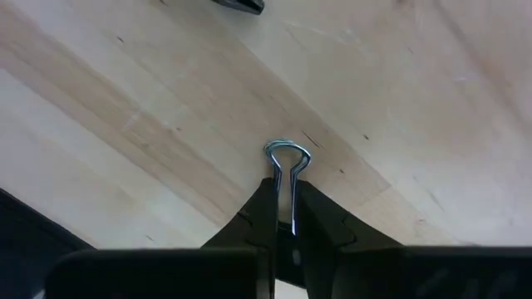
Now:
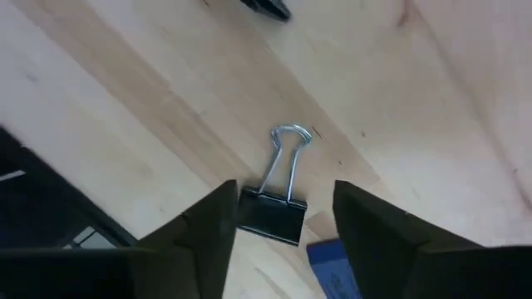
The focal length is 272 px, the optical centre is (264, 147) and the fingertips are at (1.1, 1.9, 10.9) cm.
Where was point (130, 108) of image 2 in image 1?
[94, 131]
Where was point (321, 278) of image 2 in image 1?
out of view
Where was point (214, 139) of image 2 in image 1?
[194, 157]
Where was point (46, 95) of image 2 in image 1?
out of view
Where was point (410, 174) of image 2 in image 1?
[426, 178]
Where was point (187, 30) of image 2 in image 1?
[143, 34]
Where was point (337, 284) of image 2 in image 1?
out of view
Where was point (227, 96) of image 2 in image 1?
[202, 108]
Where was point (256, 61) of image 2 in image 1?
[231, 64]
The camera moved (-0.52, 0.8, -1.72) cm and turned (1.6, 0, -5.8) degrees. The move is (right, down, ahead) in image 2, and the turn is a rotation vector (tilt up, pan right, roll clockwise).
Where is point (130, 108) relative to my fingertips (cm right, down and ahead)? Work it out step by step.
Match in image 1: (94, 131)
Lens distortion: small
With the camera's turn undone = (94, 131) rotated by (-1.6, 0, 5.8) degrees = (96, 122)
Parallax in x = 96 - 130 = -34 px
Pixels from centre = 96 - 264 = -168 px
Depth = (focal length × move right - pixels from centre × move ahead) / parallax = (272 × (-0.52) - (-168) × (-1.72)) / (-34) = (-141.44 - 288.96) / (-34) = -430.4 / (-34) = 12.7 cm
Right of the camera = (x - centre x) × depth / focal length = (130 - 264) × 12.7 / 272 = -6.3 cm
Down from the camera = (y - centre y) × depth / focal length = (108 - 147) × 12.7 / 272 = -1.8 cm
Offset = (right, down, depth) - fingertips = (-6.3, -1.8, 12.7) - (1.1, 1.9, 10.9) = (-7.4, -3.7, 1.8) cm
Between the fingers? no
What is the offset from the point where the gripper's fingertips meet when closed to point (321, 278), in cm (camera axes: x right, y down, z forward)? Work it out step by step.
Match in image 1: out of view, so can't triangulate
Depth by eye ≈ 14.0 cm
Right of the camera ≈ 3.0 cm
Down from the camera ≈ 6.9 cm
Offset = (right, down, depth) - fingertips = (3.0, 6.9, 14.0) - (1.1, 1.9, 10.9) = (1.9, 5.0, 3.1) cm
Between the fingers? no
